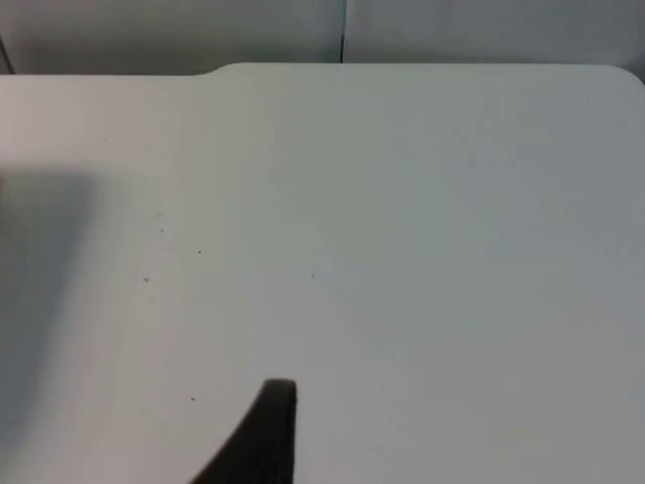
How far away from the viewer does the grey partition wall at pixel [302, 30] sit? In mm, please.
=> It's 753 mm away.
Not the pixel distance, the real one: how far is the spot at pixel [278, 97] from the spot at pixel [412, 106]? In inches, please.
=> Estimated: 6 in.
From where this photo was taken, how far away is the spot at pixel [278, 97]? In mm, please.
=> I'd say 702 mm.
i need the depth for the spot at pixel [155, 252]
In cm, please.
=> It's 53 cm away.
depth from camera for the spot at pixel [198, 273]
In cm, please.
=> Roughly 52 cm.
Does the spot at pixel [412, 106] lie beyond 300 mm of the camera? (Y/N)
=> Y
